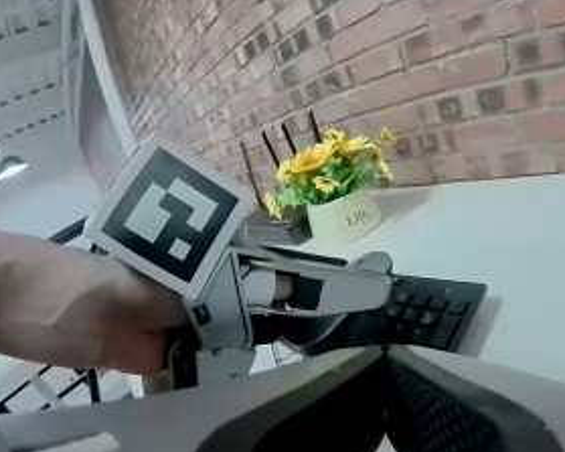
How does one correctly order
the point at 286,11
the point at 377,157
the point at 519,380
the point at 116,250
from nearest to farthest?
the point at 519,380 < the point at 116,250 < the point at 377,157 < the point at 286,11

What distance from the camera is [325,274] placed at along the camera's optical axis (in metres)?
0.190

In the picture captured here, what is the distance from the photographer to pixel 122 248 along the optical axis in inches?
5.95

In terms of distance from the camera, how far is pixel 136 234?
15.3cm

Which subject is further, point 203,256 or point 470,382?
point 203,256

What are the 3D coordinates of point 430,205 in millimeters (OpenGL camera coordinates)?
(253, 33, -487)

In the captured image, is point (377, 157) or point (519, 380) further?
point (377, 157)

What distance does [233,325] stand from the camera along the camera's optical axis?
16.9 centimetres

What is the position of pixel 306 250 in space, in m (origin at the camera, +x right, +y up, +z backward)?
(0.043, -0.044, -0.561)

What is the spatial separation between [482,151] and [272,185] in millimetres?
712

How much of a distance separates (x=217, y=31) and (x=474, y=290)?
3.313ft

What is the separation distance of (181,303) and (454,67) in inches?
20.46

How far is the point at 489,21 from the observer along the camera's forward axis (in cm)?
33.6

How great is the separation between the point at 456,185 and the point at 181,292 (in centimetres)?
52.5

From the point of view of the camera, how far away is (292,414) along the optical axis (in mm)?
71

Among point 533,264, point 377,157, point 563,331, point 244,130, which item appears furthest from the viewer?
point 244,130

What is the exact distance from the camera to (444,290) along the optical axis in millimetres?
257

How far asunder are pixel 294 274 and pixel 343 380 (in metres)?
0.104

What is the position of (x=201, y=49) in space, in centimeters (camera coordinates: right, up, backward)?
(-31.0, 59.3, -100.3)

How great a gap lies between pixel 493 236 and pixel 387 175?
0.639 ft

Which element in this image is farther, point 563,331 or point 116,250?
point 563,331

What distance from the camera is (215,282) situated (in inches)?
6.54

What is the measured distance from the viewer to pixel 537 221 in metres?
0.299
